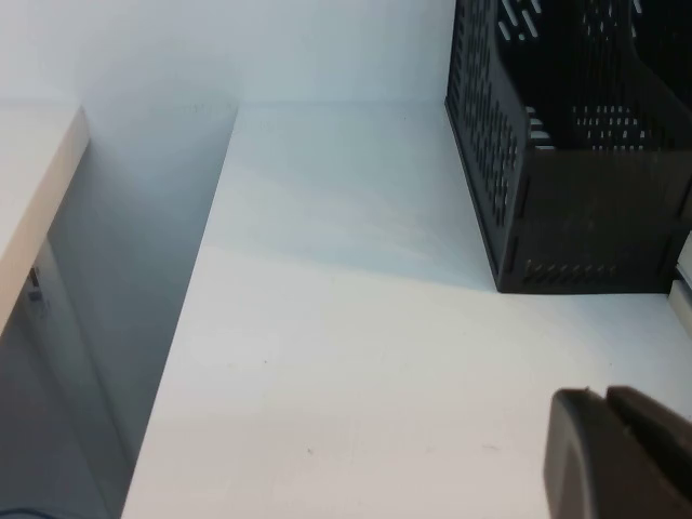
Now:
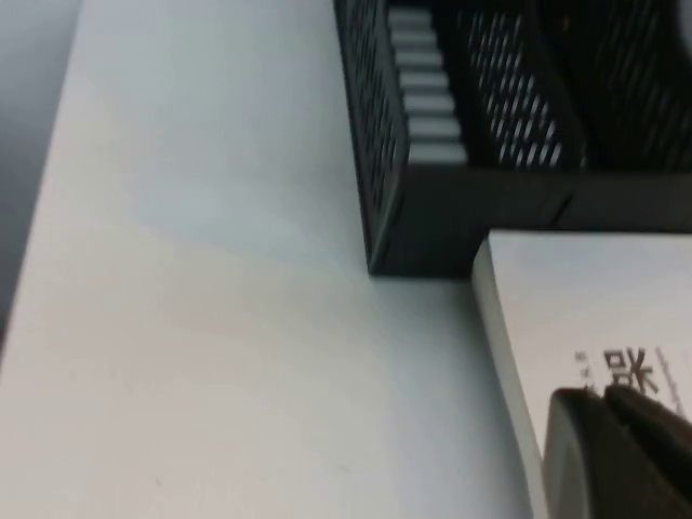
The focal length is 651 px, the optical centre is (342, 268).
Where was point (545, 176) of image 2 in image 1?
[665, 153]
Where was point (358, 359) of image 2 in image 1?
[493, 355]
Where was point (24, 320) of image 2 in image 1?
[181, 320]
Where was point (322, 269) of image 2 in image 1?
[450, 285]
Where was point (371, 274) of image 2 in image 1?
[499, 290]
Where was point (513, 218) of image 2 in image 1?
[640, 208]
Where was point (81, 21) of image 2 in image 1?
[233, 127]
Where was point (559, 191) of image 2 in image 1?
[684, 172]
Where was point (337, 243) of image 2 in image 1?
[463, 266]
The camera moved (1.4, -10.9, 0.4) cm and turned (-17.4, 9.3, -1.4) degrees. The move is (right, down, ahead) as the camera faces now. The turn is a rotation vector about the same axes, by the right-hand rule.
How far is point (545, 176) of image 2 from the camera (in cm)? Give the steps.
Match in image 1: (665, 153)
Lens distortion: small
With the camera's turn undone = (665, 153) rotated by (17.4, -9.3, 1.4) degrees = (572, -46)
Parallax in y = -46 - 176 = -222 px
Pixels from centre = -46 - 268 = -314 px
Depth = (focal length * move down - pixels from centre * move ahead) / parallax = (651 * (-10.9) - (-314) * 0.4) / (-222) = (-7095.9 - (-125.6)) / (-222) = -6970.3 / (-222) = 31.4 cm
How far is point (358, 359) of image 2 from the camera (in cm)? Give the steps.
Match in image 1: (493, 355)
Lens distortion: small
With the camera's turn undone = (493, 355) rotated by (17.4, -9.3, 1.4) degrees = (385, 158)
Parallax in y = 158 - 359 = -201 px
Pixels from centre = 158 - 268 = -110 px
Depth = (focal length * move down - pixels from centre * move ahead) / parallax = (651 * (-10.9) - (-110) * 0.4) / (-201) = (-7095.9 - (-44)) / (-201) = -7051.9 / (-201) = 35.1 cm
